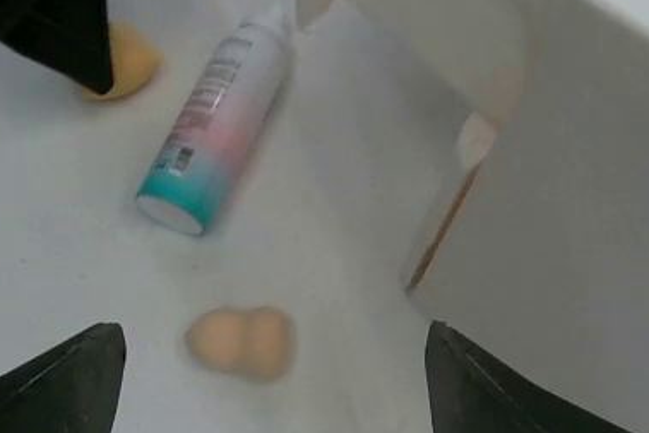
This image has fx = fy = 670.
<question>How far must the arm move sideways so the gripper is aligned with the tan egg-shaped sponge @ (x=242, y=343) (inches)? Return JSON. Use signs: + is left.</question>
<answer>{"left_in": 1.0}</answer>
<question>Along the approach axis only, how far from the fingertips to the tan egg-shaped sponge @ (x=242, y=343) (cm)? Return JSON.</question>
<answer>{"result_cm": 10.7}</answer>
